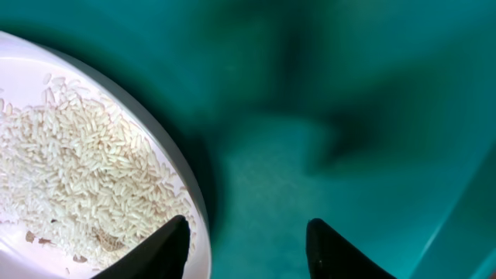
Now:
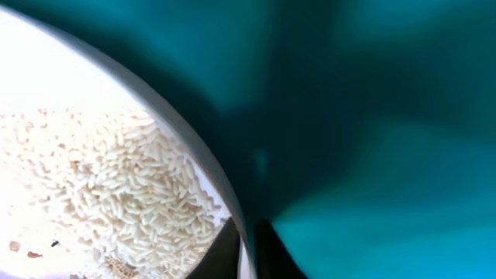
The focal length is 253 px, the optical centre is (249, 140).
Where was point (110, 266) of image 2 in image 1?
[97, 236]
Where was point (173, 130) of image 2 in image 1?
[130, 116]
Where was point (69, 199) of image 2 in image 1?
[60, 179]
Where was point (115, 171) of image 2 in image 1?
[92, 152]
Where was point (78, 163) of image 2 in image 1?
[66, 148]
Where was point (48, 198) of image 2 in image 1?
[46, 180]
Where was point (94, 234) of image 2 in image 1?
[78, 207]
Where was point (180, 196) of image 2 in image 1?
[139, 166]
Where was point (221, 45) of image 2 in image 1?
[155, 53]
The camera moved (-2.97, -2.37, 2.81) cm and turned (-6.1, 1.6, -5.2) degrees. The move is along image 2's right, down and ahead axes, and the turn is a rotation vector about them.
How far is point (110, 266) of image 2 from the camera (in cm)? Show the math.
Match in image 1: (97, 236)
Lens distortion: small
Without the rotation = (97, 236) rotated by (6.1, -1.6, 5.2) degrees = (85, 194)
Parallax in y = 194 - 266 = -72 px
Pixels from centre = 194 - 140 = 54 px
Depth = (focal length · move down - pixels from centre · move ahead) / parallax = (253 · (-2.37) - 54 · 2.81) / (-72) = (-599.61 - 151.74) / (-72) = -751.35 / (-72) = 10.4 cm
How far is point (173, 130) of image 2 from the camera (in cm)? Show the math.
Match in image 1: (130, 116)
Lens distortion: small
Without the rotation = (130, 116) rotated by (6.1, -1.6, 5.2) degrees = (123, 76)
Parallax in y = 76 - 130 = -54 px
Pixels from centre = 76 - 140 = -64 px
Depth = (focal length · move down - pixels from centre · move ahead) / parallax = (253 · (-2.37) - (-64) · 2.81) / (-54) = (-599.61 - (-179.84)) / (-54) = -419.77 / (-54) = 7.8 cm
